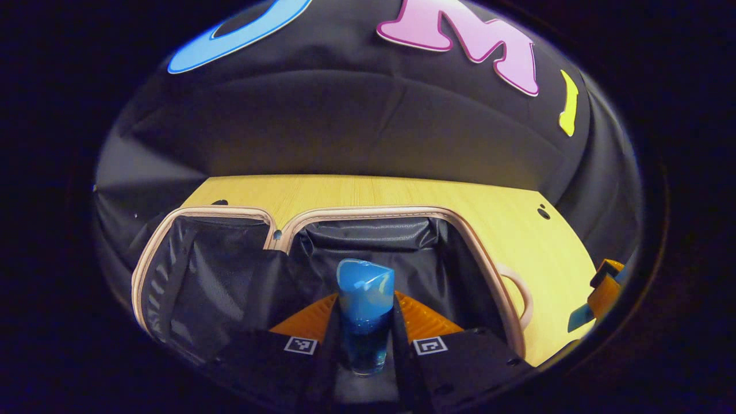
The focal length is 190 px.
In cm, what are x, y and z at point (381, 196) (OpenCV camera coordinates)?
(2.0, -3.4, 37.7)

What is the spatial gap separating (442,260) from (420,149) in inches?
9.48

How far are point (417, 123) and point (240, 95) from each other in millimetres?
315

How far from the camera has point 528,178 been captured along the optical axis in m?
0.423

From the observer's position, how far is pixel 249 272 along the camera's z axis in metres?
0.156

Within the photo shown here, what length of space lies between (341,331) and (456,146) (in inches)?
15.39

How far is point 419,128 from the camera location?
297mm

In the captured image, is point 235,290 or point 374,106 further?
point 374,106

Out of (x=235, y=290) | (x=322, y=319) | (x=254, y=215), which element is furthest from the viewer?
(x=254, y=215)

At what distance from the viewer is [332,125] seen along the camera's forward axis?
28.1 cm

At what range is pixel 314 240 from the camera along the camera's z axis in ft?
0.770

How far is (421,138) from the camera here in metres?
0.317

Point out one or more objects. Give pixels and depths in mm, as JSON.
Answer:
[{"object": "suitcase", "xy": [488, 270], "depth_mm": 163}, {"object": "blue bottle", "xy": [364, 299], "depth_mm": 96}, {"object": "wooden table", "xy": [402, 192], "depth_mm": 387}]

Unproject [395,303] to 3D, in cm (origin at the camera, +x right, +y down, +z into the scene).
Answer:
(1.7, 7.5, 11.7)

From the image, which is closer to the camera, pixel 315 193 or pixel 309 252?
pixel 309 252

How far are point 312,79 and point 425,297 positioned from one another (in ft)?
1.247

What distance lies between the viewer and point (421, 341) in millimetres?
64

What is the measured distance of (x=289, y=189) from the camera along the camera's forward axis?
38.2 centimetres
